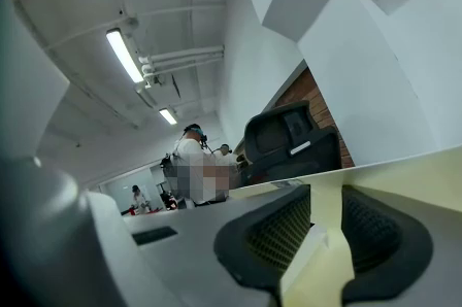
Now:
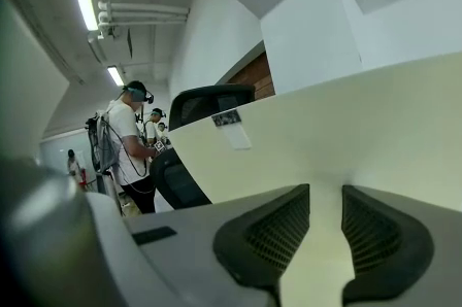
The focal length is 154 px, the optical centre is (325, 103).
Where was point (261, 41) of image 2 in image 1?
[302, 60]
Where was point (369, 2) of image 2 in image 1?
[390, 3]
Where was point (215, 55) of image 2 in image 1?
[259, 81]
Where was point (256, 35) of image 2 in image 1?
[296, 56]
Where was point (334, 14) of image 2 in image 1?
[364, 25]
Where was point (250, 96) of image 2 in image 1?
[306, 109]
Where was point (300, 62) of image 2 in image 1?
[343, 72]
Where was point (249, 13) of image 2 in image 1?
[284, 39]
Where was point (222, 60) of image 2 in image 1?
[268, 84]
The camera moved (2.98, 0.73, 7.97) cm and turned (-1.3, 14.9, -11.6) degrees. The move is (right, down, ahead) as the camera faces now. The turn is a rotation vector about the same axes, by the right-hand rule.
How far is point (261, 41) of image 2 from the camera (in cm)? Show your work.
Same point in image 1: (302, 60)
Lens distortion: too large to triangulate
Depth by eye ≈ 76.6 cm
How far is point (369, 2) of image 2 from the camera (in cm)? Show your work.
Same point in image 1: (390, 3)
Lens distortion: too large to triangulate
Depth by eye ≈ 54.4 cm
